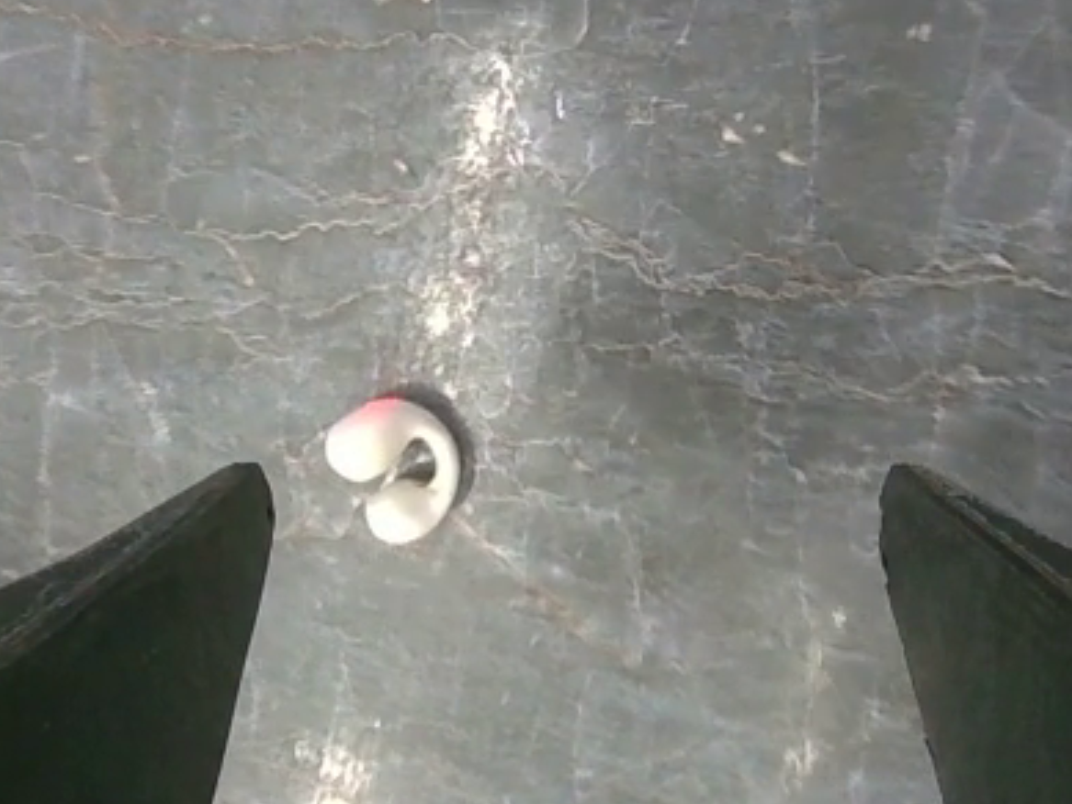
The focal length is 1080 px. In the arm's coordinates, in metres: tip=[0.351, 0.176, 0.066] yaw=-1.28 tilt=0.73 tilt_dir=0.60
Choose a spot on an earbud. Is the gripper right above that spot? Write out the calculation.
Earbud: at (362, 450)
Spot straight below the gripper: (651, 406)
Gap right in the image ~ -0.053 m
Gap up in the image ~ -0.009 m
Image right, in the arm's axes = (cos(yaw), sin(yaw)) = (cos(-1.28), sin(-1.28)) = (0.287, -0.958)
Image up, in the arm's axes = (-sin(yaw), cos(yaw)) = (0.958, 0.287)
Move = gap right * image right + gap up * image up = -0.053 * (0.287, -0.958) + (-0.009) * (0.958, 0.287) = (-0.024, 0.048) m
New position = tip + move = (0.351, 0.176) + (-0.024, 0.048) = (0.327, 0.224) m
Length of the move = sqrt((-0.024)**2 + 0.048**2) = 0.054 m
Lined up (within 0.02 m)? 0.054 >= 0.02, so no
